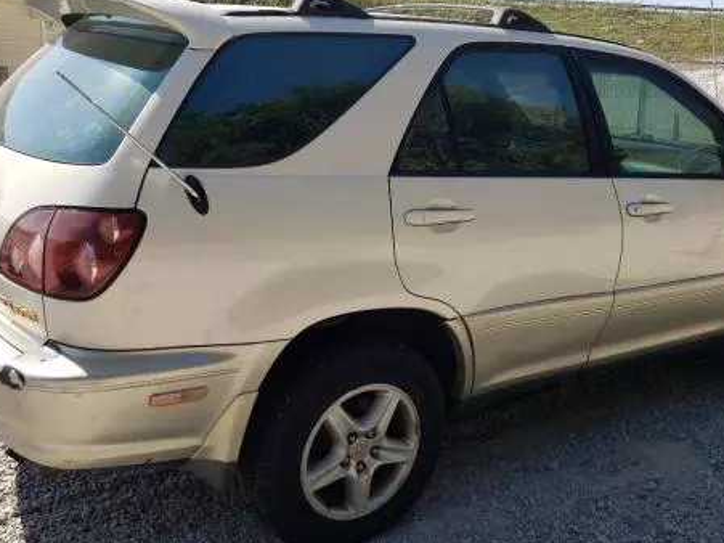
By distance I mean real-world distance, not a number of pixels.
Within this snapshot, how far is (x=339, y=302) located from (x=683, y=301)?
1.86m

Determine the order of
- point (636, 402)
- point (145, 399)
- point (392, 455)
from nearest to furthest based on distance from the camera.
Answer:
point (145, 399) → point (392, 455) → point (636, 402)

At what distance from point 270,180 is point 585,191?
1374mm

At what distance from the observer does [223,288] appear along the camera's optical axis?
2.46 metres

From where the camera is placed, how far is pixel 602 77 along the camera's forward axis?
3.50 metres

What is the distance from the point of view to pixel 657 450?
12.2ft

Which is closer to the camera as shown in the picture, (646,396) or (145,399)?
(145,399)

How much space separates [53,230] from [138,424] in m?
0.61

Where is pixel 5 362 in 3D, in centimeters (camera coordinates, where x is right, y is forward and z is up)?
(-103, 245, -26)

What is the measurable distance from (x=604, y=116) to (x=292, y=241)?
1618 mm

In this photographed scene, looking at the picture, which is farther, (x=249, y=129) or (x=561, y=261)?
(x=561, y=261)

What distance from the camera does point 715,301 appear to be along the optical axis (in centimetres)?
385

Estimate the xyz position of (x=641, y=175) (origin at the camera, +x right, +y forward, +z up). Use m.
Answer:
(1.21, 3.48, 0.41)

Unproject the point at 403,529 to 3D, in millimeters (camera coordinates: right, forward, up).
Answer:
(157, 3068, -963)

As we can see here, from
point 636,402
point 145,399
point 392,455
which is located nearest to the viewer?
point 145,399

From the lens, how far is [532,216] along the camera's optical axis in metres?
3.08

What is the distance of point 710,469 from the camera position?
139 inches

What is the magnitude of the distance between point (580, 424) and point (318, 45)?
227cm

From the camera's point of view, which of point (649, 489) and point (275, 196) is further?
point (649, 489)

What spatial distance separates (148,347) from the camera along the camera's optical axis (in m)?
2.41

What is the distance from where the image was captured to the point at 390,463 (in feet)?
9.69

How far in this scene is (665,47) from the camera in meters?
31.2

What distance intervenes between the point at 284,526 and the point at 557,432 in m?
1.63
